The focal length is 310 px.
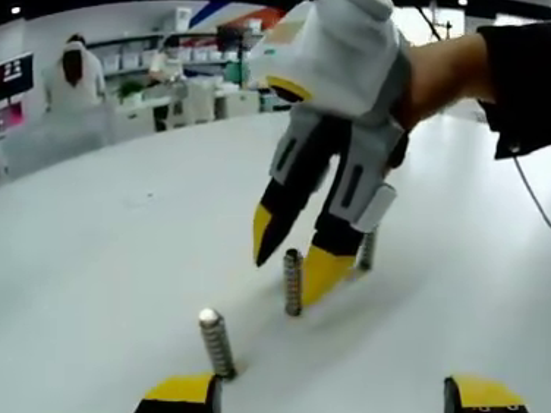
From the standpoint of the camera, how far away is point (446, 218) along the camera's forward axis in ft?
1.26

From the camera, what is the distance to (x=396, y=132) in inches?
6.38

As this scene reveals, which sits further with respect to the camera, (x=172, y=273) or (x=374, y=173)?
(x=172, y=273)

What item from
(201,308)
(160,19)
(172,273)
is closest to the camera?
(201,308)

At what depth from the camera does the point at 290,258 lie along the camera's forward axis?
219mm

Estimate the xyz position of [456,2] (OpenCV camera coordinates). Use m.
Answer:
(2.667, -3.469, 3.624)

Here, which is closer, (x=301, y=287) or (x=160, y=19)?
(x=301, y=287)

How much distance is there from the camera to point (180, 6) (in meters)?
4.13

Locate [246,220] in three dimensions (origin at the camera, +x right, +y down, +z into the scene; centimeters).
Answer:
(-3.7, 1.7, 39.9)

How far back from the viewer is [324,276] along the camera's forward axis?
191 mm

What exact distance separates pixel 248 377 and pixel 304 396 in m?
0.04

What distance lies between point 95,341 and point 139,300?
0.199 feet

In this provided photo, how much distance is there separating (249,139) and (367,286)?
2.205 ft

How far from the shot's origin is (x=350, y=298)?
25.4cm

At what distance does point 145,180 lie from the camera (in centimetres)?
57.8

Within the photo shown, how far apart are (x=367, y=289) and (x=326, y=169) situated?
117 mm

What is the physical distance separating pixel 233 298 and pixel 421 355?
0.16 metres

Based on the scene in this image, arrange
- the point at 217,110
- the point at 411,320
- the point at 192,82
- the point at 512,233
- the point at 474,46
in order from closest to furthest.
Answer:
1. the point at 474,46
2. the point at 411,320
3. the point at 512,233
4. the point at 192,82
5. the point at 217,110

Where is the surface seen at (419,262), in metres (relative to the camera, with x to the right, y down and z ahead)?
(0.149, 0.058, 0.295)

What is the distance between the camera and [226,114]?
3.06 meters

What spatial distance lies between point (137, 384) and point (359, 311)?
185mm

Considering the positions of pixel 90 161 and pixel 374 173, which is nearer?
pixel 374 173

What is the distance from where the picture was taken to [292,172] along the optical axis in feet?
0.72
